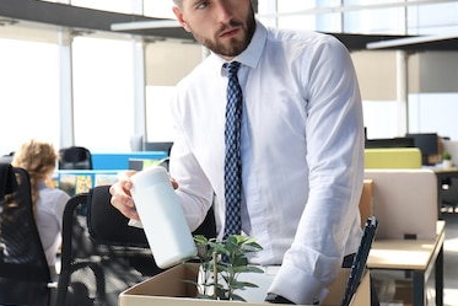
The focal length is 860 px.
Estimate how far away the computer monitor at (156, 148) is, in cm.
1142.2
